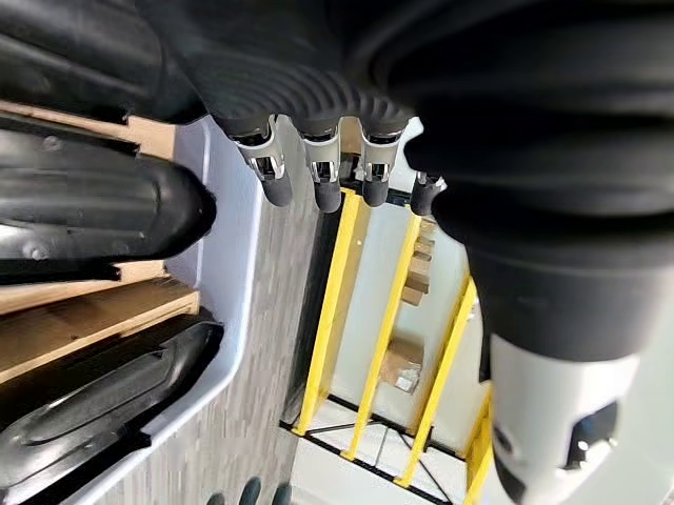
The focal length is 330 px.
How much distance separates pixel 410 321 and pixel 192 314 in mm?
1015

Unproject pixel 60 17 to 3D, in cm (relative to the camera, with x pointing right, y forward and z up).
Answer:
(-20.7, 23.6, 18.5)

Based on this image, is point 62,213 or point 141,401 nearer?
point 62,213

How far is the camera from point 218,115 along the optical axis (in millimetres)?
102

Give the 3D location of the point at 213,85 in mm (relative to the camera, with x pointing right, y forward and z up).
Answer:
(-34, 85, 48)

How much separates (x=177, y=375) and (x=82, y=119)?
280 millimetres

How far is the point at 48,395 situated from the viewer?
0.872ft

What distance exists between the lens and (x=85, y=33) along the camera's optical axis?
0.831ft

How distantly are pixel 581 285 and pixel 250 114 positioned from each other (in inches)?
3.65

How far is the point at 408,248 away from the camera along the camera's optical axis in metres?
1.198

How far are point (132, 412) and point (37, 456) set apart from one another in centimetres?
8.7

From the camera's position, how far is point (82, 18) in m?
0.248

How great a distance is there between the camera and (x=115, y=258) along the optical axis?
331 millimetres

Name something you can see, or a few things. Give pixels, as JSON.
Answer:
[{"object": "box wall", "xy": [237, 263]}]

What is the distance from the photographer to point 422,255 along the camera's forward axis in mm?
1217

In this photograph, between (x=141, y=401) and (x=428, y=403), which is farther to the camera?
(x=428, y=403)

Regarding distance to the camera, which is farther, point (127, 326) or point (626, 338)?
point (127, 326)

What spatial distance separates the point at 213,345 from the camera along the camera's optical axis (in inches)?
17.53
